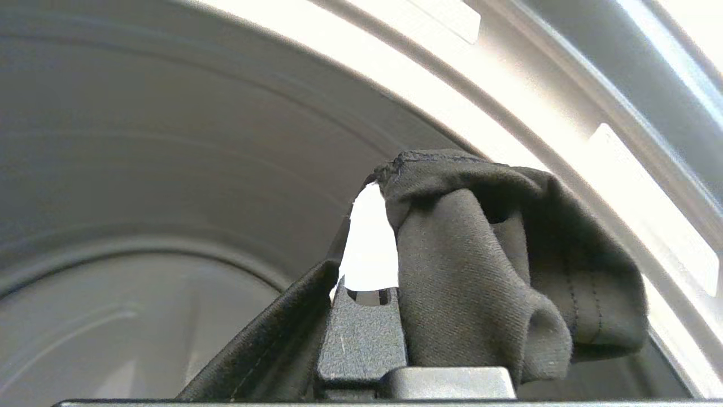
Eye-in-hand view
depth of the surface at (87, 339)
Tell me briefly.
Approximately 55.9 cm.
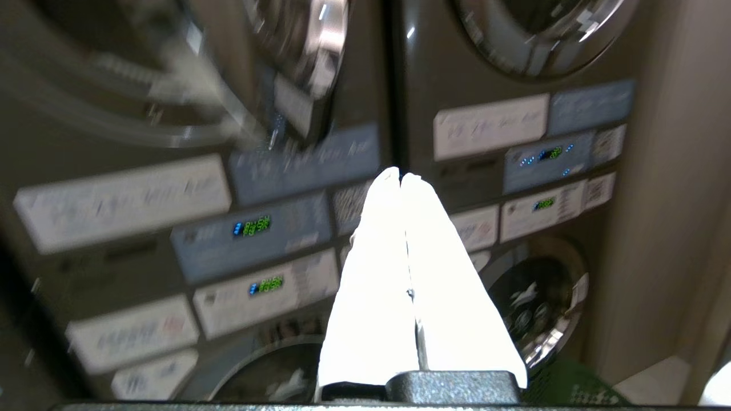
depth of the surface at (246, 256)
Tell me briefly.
Approximately 70.8 cm.
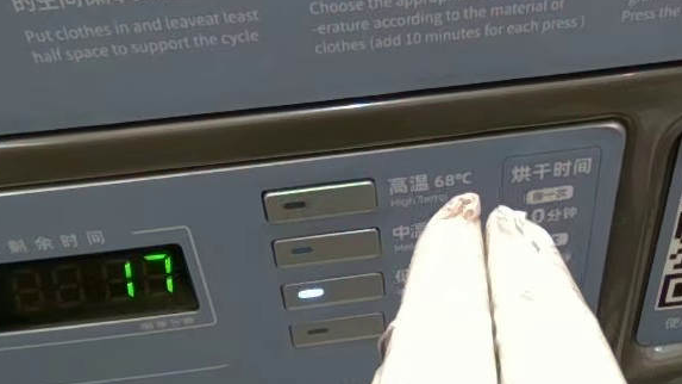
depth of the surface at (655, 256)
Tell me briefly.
Approximately 26.3 cm.
